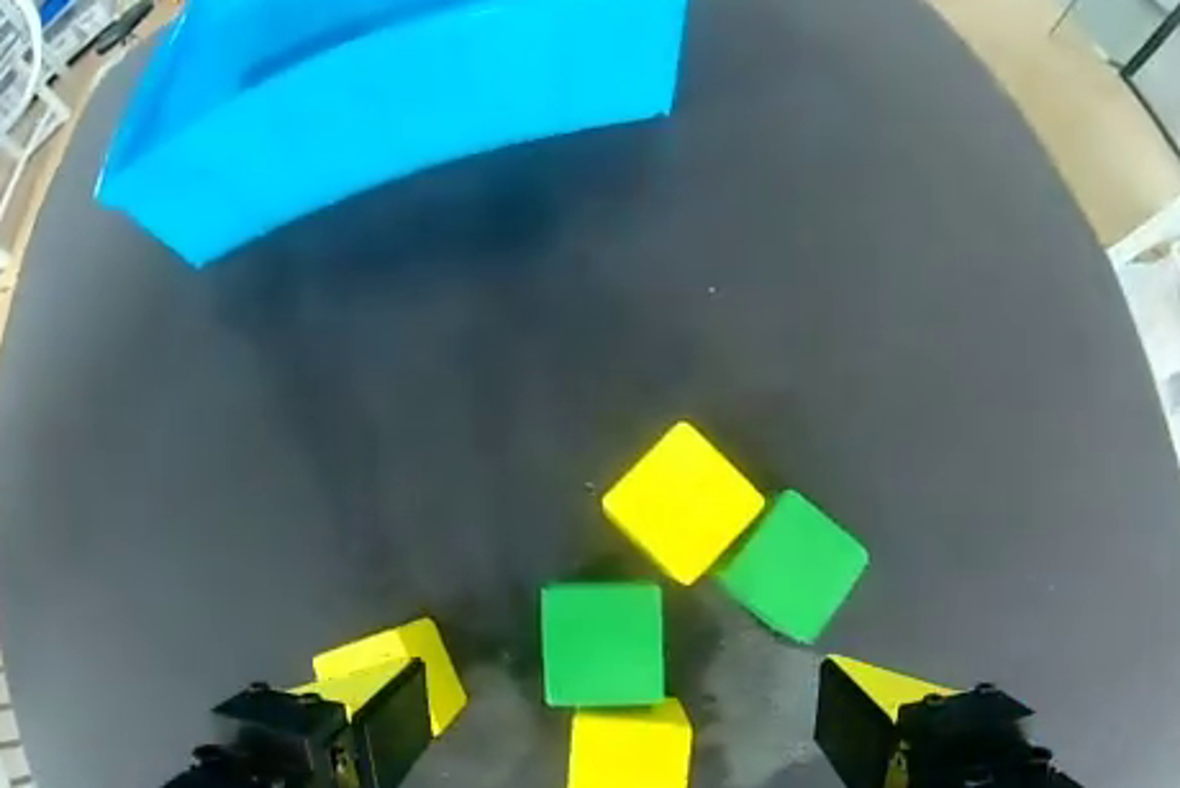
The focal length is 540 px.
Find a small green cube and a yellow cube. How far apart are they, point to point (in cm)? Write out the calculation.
Small green cube: pixel (793, 571), depth ~ 12.9 cm
Yellow cube: pixel (686, 504), depth ~ 13.0 cm
Gap across the image ~ 3.2 cm
Depth gap = 13.0 - 12.9 = 0.1 cm
Straight-line distance = sqrt(gap across the image**2 + depth gap**2) = sqrt(3.2**2 + 0.1**2) = 3.2 cm
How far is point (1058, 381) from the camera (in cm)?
16.8
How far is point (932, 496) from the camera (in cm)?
16.0
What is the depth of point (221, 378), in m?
0.161
